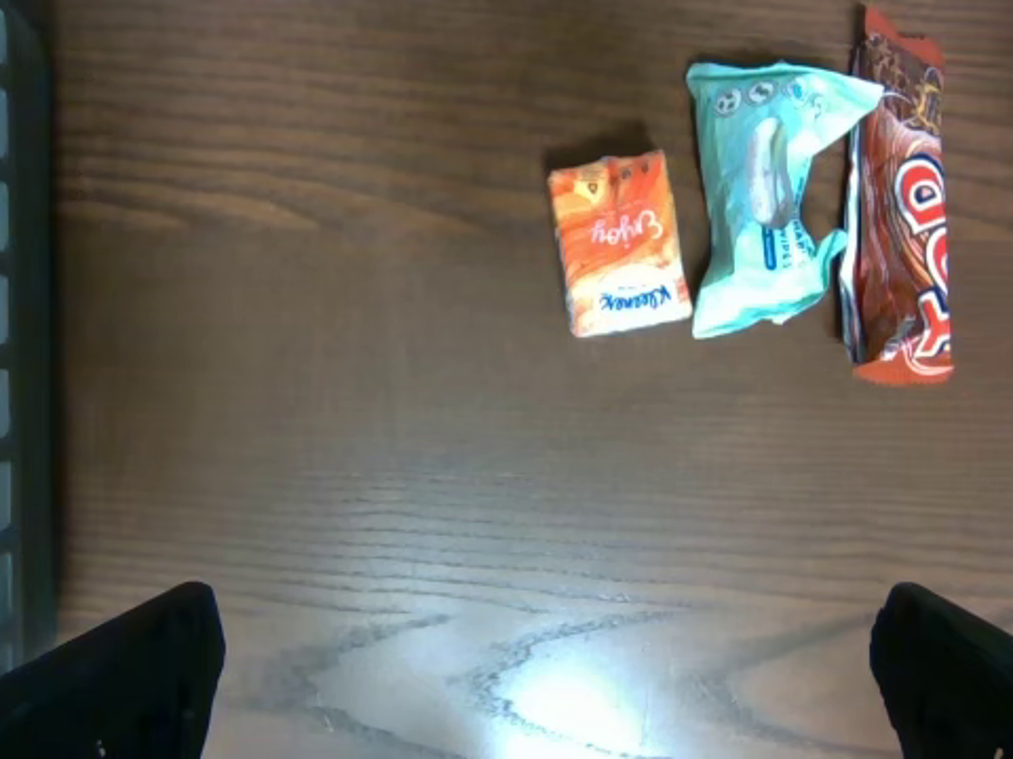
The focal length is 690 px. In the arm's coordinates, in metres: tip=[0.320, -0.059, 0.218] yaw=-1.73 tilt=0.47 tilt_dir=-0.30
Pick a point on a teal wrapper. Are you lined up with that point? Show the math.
Teal wrapper: at (777, 108)
Spot straight below the gripper: (509, 456)
Gap right in the picture: about 0.109 m
Gap up in the picture: about 0.149 m
Picture right, in the arm's axes = (cos(yaw), sin(yaw)) = (cos(-1.73), sin(-1.73)) = (-0.159, -0.987)
Picture up, in the arm's axes = (-sin(yaw), cos(yaw)) = (0.987, -0.159)
Move = gap right * picture right + gap up * picture up = 0.109 * (-0.159, -0.987) + 0.149 * (0.987, -0.159) = (0.130, -0.131) m
New position = tip + move = (0.320, -0.059) + (0.130, -0.131) = (0.450, -0.190) m
Length of the move = sqrt(0.130^2 + (-0.131)^2) = 0.185 m
Lined up (within 0.02 m)? 0.185 >= 0.02, so no
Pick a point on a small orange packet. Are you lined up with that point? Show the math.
Small orange packet: at (608, 192)
Spot straight below the gripper: (509, 456)
Gap right in the picture: about 0.041 m
Gap up in the picture: about 0.117 m
Picture right, in the arm's axes = (cos(yaw), sin(yaw)) = (cos(-1.73), sin(-1.73)) = (-0.159, -0.987)
Picture up, in the arm's axes = (-sin(yaw), cos(yaw)) = (0.987, -0.159)
Move = gap right * picture right + gap up * picture up = 0.041 * (-0.159, -0.987) + 0.117 * (0.987, -0.159) = (0.109, -0.059) m
New position = tip + move = (0.320, -0.059) + (0.109, -0.059) = (0.429, -0.118) m
Length of the move = sqrt(0.109^2 + (-0.059)^2) = 0.124 m
Lined up (within 0.02 m)? 0.124 >= 0.02, so no
